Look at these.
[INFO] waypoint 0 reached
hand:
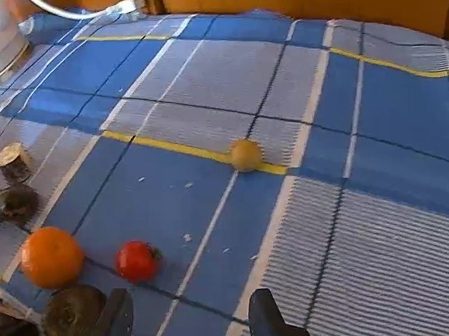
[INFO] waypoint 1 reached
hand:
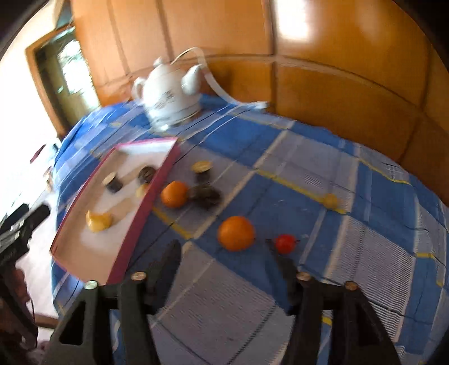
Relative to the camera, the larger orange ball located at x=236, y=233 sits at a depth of 7 inches.
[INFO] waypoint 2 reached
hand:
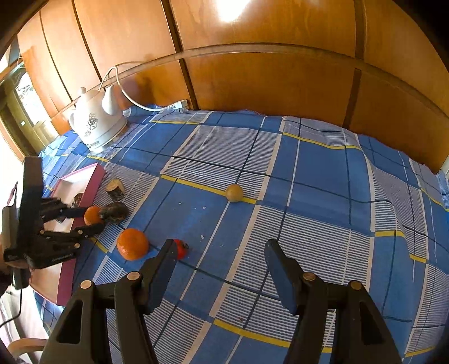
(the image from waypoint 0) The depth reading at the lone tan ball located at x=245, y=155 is 9 inches.
